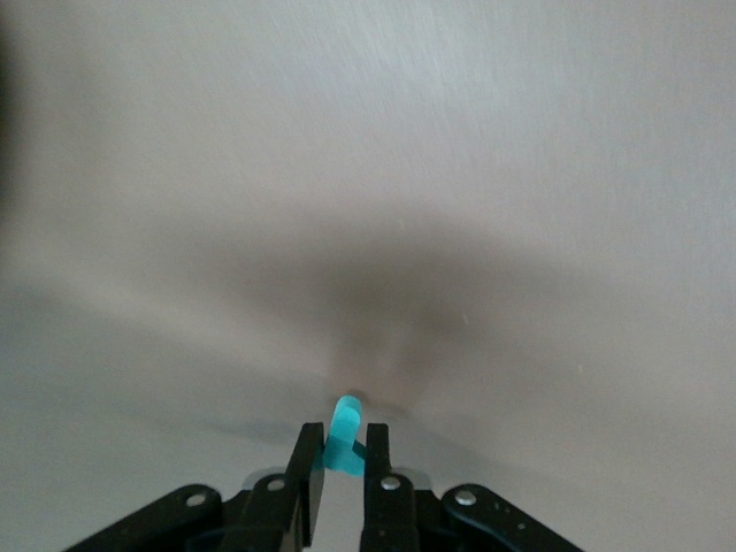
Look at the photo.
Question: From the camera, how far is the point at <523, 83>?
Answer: Roughly 13.4 cm.

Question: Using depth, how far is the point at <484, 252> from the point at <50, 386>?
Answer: Estimated: 17.2 cm.

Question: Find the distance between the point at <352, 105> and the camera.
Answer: Estimated at 13.9 cm.

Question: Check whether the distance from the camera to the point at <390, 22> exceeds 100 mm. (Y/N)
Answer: Y

